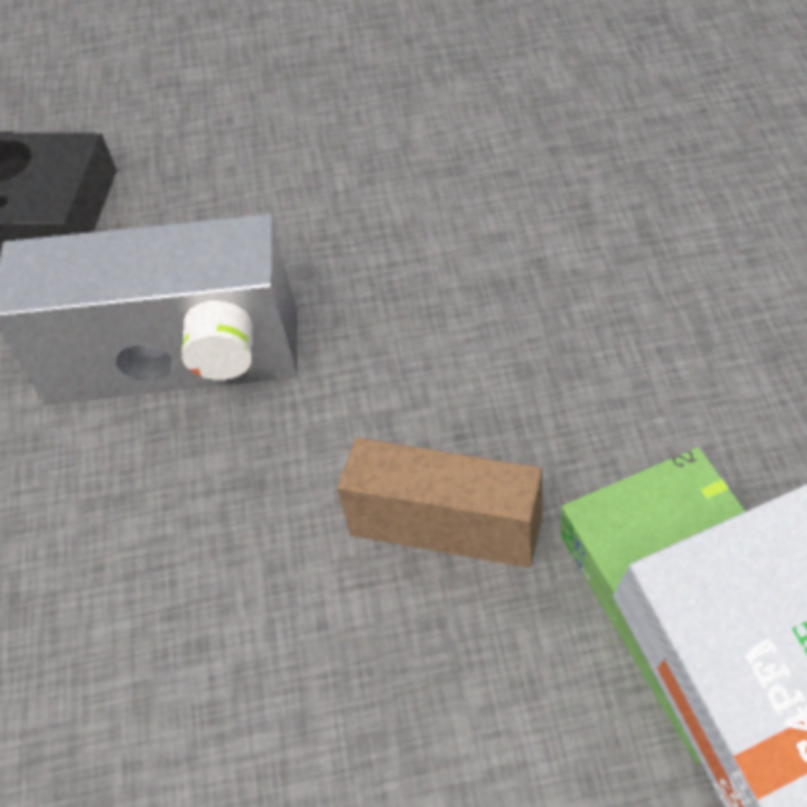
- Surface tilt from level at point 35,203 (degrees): 0
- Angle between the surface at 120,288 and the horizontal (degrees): 0
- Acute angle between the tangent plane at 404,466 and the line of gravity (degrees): 90
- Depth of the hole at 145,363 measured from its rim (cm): 1.3
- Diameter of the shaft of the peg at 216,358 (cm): 2.6
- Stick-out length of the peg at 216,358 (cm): 1.8
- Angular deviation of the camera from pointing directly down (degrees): 38
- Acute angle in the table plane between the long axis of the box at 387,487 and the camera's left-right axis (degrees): 15
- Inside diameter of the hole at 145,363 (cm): 2.3
